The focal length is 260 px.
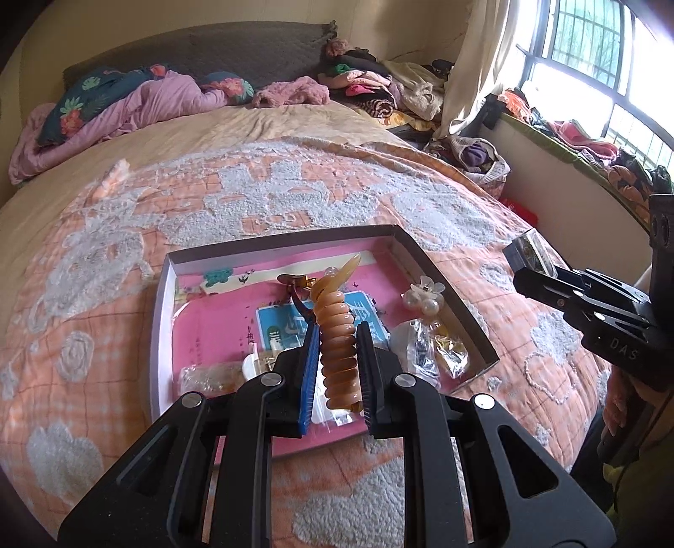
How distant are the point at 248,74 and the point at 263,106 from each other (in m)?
0.649

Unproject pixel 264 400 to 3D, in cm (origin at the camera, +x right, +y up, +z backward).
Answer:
(-2.1, -3.8, -6.6)

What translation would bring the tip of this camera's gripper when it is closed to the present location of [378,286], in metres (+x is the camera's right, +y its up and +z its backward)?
(0.051, 0.014, -0.179)

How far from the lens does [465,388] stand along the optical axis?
223 mm

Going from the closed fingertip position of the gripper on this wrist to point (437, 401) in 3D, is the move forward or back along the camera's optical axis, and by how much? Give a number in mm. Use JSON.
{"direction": "back", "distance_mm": 67}

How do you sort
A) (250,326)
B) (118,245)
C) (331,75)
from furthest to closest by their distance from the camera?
(331,75)
(118,245)
(250,326)

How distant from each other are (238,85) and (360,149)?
0.970m

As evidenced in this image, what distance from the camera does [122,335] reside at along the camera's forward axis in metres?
0.201

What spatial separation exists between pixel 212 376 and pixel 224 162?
508mm

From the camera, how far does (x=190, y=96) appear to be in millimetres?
927

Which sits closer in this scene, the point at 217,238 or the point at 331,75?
the point at 217,238

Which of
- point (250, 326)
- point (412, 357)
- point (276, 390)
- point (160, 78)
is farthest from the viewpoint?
point (160, 78)

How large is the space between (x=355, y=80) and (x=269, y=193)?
130.7 cm

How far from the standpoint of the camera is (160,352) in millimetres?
185

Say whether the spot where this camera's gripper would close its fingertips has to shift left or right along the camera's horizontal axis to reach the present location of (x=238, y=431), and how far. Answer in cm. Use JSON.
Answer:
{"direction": "left", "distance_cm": 2.4}

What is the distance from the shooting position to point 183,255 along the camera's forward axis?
0.265m

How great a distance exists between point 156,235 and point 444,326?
1.339ft

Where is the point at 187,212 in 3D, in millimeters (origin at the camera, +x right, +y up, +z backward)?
(-244, 92, -370)

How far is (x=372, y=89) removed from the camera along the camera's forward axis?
1303 mm

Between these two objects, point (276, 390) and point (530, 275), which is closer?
point (276, 390)

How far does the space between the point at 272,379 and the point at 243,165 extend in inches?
21.81

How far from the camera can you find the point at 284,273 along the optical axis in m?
0.303

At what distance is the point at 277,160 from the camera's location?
1.823 feet

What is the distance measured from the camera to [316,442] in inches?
6.77

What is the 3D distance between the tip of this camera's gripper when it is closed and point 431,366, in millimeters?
126

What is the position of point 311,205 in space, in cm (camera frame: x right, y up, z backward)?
(-4.1, 10.6, -42.7)
